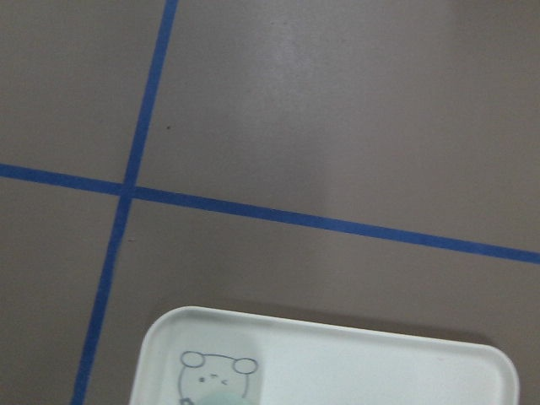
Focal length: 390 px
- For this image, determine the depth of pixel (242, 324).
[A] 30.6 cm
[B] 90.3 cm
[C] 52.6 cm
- A
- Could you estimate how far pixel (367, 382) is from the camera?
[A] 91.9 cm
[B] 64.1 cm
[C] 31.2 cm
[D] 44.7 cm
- C
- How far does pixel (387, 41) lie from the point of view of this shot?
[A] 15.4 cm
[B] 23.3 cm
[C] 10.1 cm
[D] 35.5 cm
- D
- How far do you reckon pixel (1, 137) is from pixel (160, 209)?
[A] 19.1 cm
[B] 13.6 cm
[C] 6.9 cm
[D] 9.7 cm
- B
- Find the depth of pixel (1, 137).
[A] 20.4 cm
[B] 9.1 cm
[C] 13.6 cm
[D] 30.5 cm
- D
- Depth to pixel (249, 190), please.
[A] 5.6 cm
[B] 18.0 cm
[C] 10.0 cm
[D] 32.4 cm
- D
